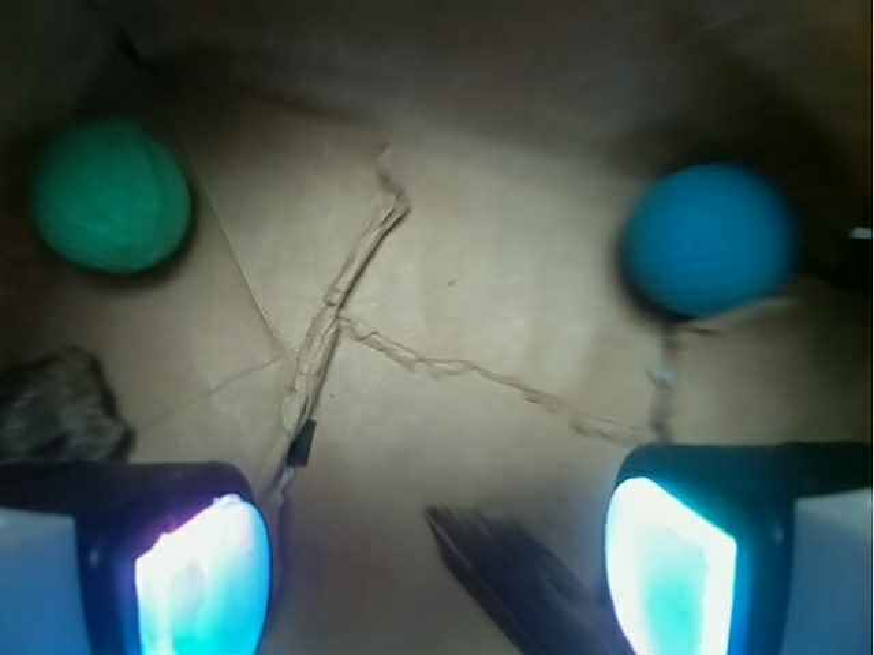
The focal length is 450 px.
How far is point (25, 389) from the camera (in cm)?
10.4
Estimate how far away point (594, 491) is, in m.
0.129
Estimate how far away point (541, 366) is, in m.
0.134
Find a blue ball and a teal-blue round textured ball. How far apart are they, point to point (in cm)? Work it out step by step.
Blue ball: at (712, 238), depth ≈ 10.8 cm
Teal-blue round textured ball: at (111, 190), depth ≈ 10.6 cm
Offset in the image plane ≈ 14.9 cm
Depth offset = 10.8 - 10.6 = 0.2 cm
Straight-line distance = sqrt(offset in the image plane^2 + depth offset^2) = sqrt(14.9^2 + 0.2^2) = 14.9 cm
